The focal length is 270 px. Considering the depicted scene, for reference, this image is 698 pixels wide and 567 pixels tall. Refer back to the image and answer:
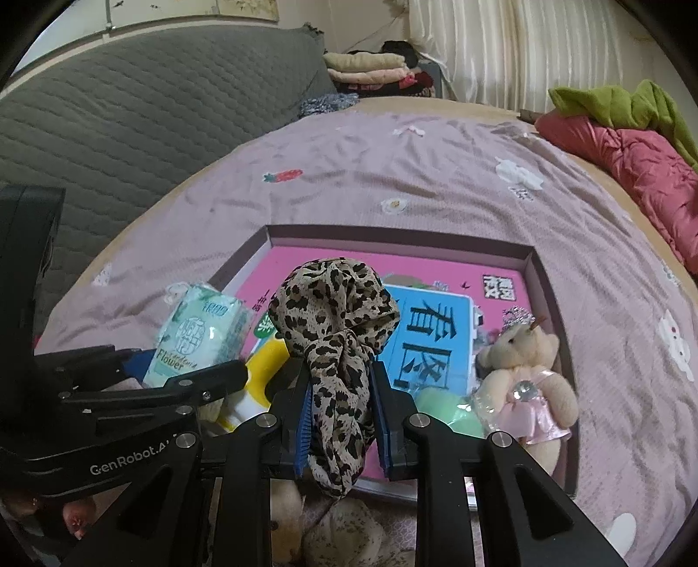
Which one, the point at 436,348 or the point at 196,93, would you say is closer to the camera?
the point at 436,348

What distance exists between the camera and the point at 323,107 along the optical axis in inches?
40.82

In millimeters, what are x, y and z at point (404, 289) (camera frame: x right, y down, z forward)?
(53, -8, 239)

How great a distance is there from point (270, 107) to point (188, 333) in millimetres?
1114

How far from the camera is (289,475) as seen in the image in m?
0.063

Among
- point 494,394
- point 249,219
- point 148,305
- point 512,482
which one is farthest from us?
point 249,219

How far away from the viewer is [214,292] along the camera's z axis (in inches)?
6.01

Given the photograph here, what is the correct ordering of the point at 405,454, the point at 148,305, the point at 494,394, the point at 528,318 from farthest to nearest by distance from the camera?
the point at 148,305 → the point at 528,318 → the point at 494,394 → the point at 405,454

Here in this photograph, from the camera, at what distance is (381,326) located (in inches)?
5.05

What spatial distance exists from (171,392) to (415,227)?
0.287 metres

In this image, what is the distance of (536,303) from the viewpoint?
0.195m

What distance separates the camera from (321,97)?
3.838ft

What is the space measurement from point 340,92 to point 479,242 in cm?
173.2

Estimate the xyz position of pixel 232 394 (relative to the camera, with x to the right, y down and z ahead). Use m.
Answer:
(-0.073, 0.062, 0.157)

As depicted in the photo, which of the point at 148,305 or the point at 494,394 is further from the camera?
the point at 148,305

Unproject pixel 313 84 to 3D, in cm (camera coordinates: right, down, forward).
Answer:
(-17.1, -116.6, 111.8)

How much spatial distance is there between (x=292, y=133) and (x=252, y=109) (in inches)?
13.76

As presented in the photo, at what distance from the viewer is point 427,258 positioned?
26.4 cm

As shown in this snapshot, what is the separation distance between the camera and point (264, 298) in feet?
0.842

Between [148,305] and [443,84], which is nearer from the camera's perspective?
[148,305]

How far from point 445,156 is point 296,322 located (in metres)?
0.478

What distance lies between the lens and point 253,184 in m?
0.449

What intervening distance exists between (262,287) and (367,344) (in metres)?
0.177
